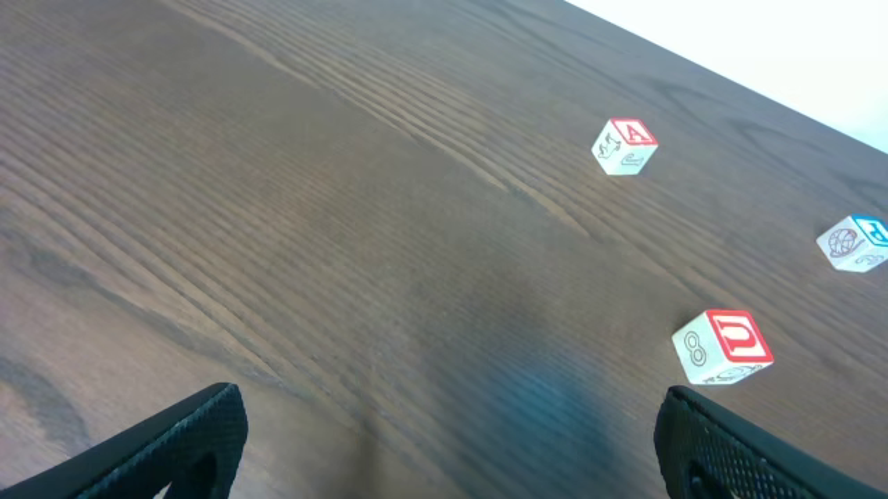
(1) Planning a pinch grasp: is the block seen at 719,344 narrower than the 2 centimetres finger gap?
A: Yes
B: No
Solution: B
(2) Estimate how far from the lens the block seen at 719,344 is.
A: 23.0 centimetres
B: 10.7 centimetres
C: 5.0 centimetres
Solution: A
